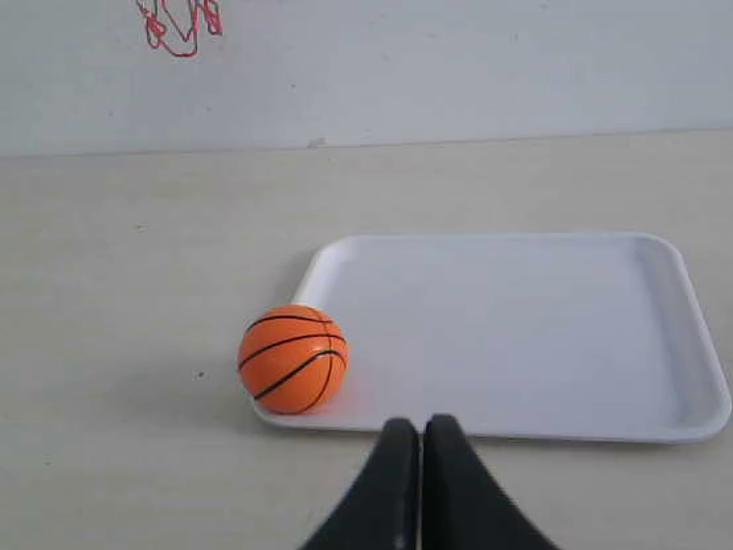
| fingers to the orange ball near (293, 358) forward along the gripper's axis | 20.4 cm |
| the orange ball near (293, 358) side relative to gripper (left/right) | left |
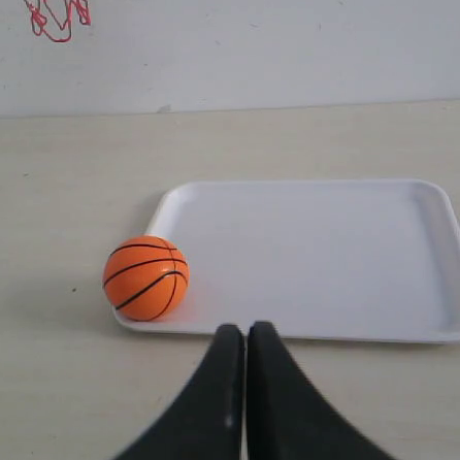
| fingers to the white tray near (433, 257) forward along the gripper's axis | 25.6 cm |
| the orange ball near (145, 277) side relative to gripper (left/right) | left |
